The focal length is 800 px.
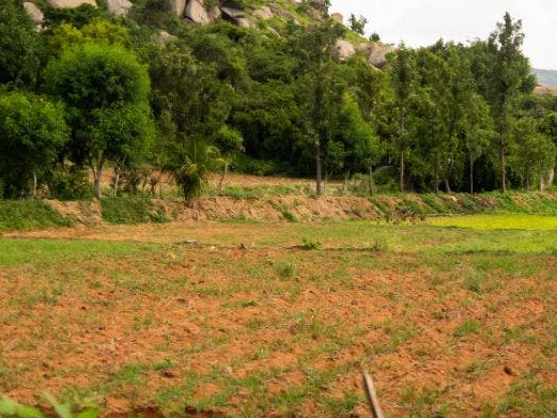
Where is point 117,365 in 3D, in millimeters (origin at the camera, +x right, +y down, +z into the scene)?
(-2316, 2260, 12727)

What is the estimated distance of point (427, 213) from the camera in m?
53.3

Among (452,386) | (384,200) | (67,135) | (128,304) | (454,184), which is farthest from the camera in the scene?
(454,184)

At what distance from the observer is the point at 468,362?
12716mm

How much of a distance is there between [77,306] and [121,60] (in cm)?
2630

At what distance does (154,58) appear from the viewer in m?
54.3

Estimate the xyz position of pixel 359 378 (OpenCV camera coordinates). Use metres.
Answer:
(1.24, 2.50, 12.23)

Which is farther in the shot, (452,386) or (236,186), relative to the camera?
(236,186)

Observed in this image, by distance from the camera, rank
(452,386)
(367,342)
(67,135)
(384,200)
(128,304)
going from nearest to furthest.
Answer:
(452,386), (367,342), (128,304), (67,135), (384,200)

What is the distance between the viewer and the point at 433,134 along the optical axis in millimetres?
60523

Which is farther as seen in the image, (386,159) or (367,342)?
(386,159)

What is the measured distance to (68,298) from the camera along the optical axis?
1831 cm

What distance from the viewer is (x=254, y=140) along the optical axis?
232ft

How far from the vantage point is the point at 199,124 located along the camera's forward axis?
48.3 m

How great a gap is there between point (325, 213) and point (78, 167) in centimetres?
1457

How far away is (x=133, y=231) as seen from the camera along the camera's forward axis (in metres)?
36.9

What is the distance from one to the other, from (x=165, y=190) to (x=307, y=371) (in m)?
37.6

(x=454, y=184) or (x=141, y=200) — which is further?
(x=454, y=184)

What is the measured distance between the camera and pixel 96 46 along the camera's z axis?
42.3 metres

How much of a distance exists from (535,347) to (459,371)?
223 centimetres

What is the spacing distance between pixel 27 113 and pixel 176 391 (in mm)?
29193

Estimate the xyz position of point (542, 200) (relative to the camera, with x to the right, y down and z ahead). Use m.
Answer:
(20.93, -0.58, 61.87)

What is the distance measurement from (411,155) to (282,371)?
5347 cm
